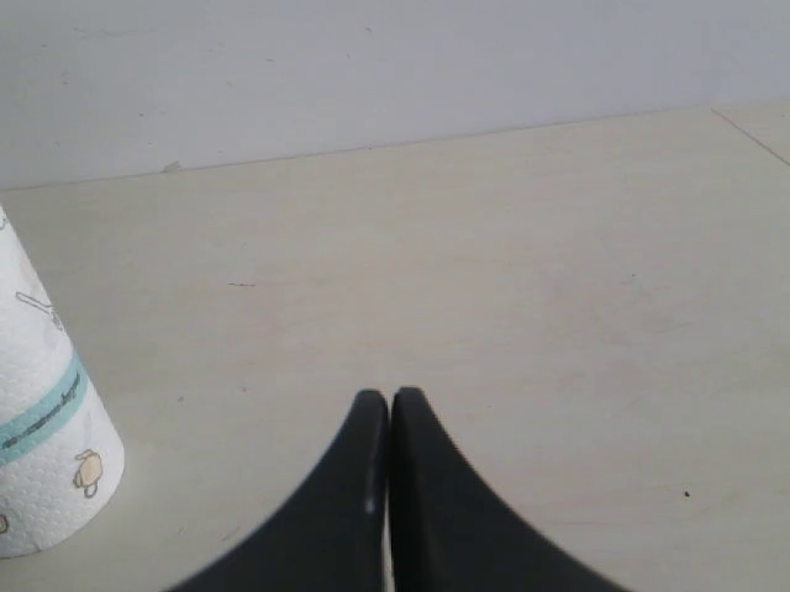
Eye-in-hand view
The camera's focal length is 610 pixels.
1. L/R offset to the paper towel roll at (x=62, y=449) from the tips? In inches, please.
About 6.2 in to the left.
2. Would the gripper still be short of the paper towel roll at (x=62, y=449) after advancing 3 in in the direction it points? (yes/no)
Yes.
